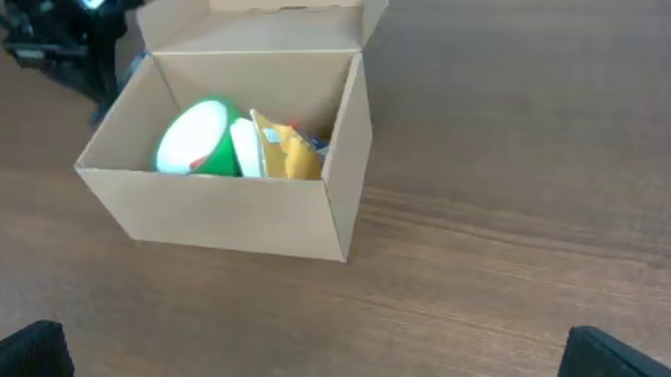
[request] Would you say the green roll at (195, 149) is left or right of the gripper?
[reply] Left
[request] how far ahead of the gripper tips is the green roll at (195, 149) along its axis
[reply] Around 300 millimetres
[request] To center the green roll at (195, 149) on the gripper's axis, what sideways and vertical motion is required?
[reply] 97 millimetres to the left, 92 millimetres down
